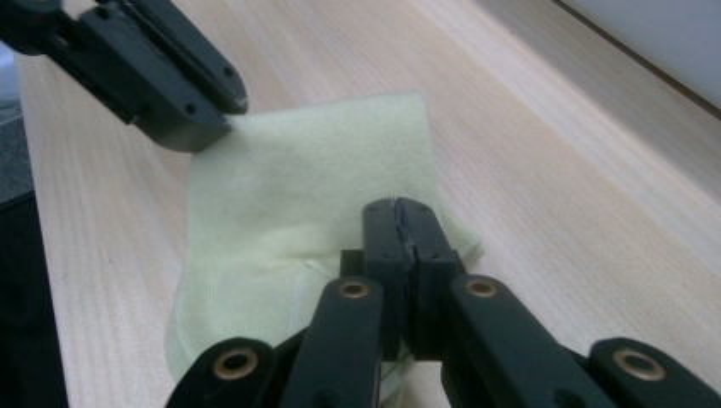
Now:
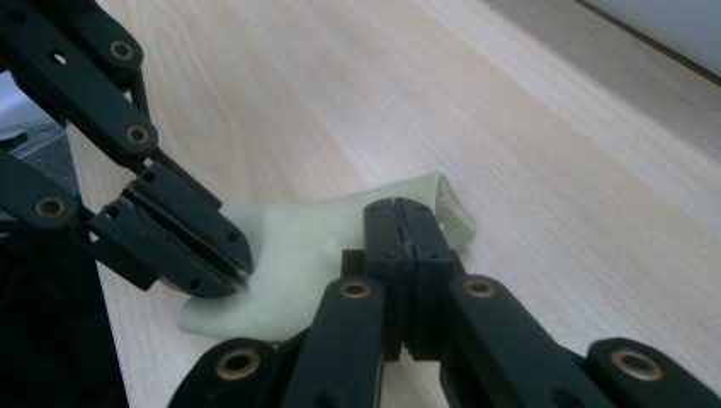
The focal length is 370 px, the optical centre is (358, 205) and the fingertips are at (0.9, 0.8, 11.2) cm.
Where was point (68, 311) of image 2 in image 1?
[17, 334]
